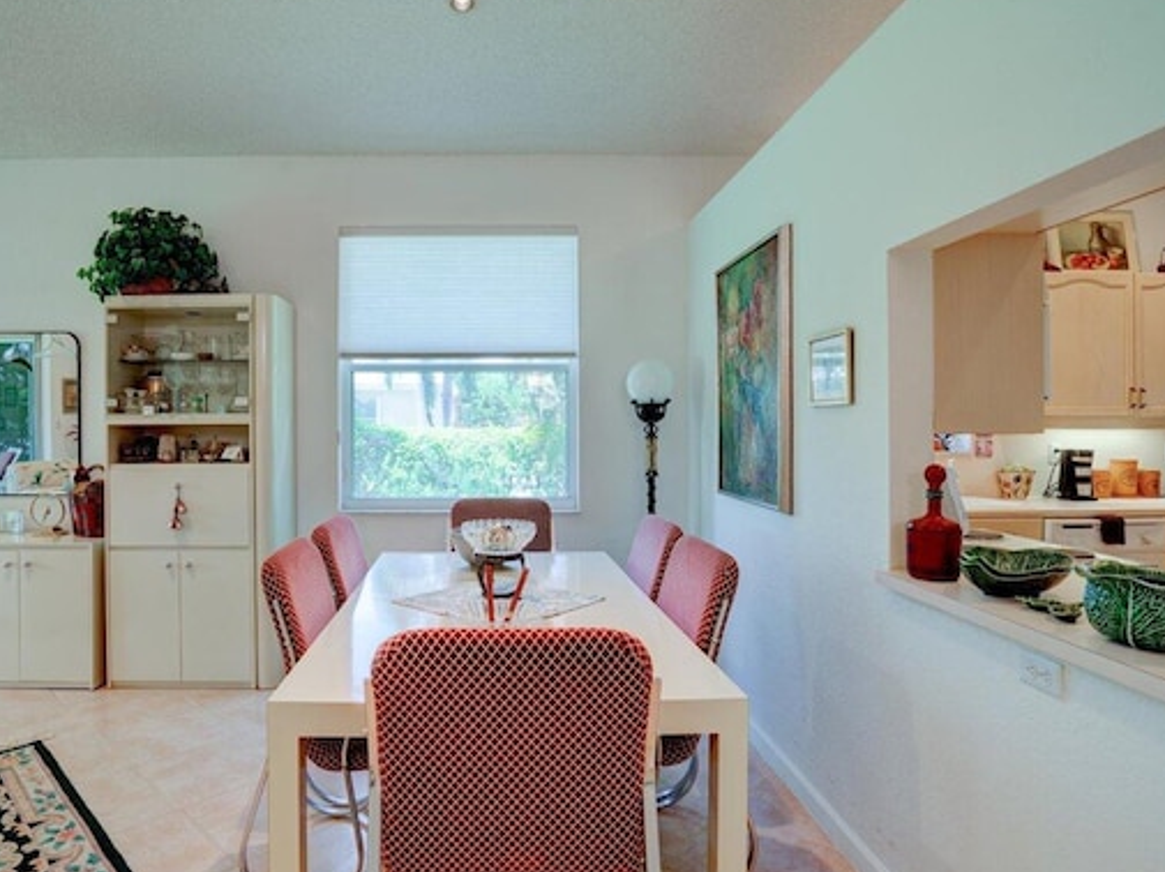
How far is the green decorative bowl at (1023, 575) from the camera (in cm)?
160.7
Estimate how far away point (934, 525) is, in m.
1.782
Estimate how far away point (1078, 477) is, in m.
3.492
